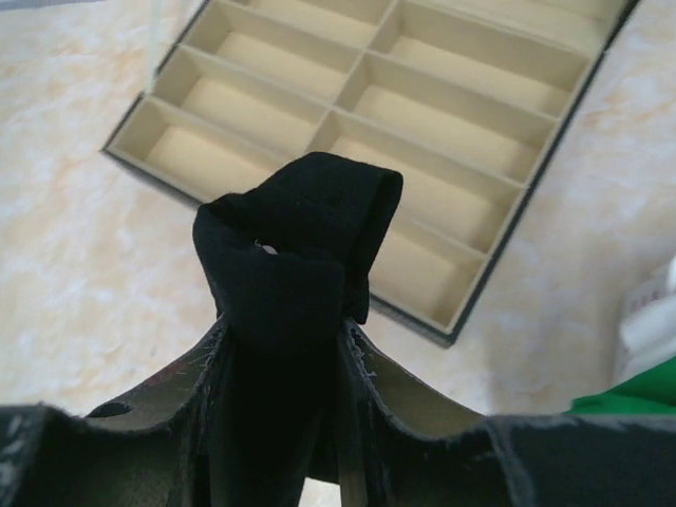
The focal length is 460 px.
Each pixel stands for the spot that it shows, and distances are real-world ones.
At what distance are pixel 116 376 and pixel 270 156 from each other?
0.234 metres

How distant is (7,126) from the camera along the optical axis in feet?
1.568

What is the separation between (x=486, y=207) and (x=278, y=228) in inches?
10.63

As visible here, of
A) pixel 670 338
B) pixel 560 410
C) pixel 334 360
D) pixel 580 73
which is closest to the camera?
pixel 334 360

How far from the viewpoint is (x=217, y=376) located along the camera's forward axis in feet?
0.289

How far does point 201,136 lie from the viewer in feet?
1.384

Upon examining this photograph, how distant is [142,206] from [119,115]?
11.1 centimetres

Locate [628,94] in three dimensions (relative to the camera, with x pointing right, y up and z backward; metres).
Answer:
(0.241, 0.132, -0.397)

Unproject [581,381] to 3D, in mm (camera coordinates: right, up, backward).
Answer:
(174, -92, -339)

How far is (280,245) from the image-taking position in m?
0.134

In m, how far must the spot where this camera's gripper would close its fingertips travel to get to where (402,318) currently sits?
0.188

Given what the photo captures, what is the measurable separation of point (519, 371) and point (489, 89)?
0.228 metres

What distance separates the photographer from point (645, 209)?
36.8 centimetres

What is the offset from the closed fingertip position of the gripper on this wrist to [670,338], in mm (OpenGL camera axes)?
(184, -22, -96)

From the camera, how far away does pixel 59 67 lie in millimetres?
490

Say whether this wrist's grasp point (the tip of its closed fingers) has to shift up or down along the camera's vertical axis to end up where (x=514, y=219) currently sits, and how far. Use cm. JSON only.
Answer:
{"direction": "up", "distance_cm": 4.6}

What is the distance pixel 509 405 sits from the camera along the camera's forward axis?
0.341 m

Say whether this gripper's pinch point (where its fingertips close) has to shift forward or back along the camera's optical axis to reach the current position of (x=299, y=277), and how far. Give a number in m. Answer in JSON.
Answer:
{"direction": "back", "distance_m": 0.034}

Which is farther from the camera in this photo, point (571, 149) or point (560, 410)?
point (571, 149)

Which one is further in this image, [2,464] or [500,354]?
[500,354]

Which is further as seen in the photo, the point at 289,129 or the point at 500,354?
the point at 289,129

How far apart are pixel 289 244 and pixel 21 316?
0.407m

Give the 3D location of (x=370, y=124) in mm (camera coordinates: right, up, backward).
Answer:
(24, 100, -358)

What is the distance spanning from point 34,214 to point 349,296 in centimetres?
44.1

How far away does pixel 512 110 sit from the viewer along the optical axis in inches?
14.06

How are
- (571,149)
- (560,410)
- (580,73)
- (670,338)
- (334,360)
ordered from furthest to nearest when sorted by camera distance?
(571,149) > (580,73) > (560,410) > (670,338) > (334,360)

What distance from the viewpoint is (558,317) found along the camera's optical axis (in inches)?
13.93
